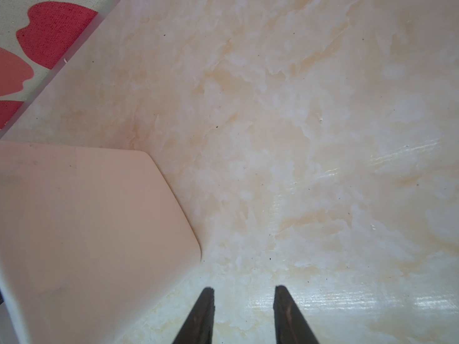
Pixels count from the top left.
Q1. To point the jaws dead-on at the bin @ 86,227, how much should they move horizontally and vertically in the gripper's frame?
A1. Left: 136 mm, then down: 27 mm

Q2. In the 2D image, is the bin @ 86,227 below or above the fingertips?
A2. Above

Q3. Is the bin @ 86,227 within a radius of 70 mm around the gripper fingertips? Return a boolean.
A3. False

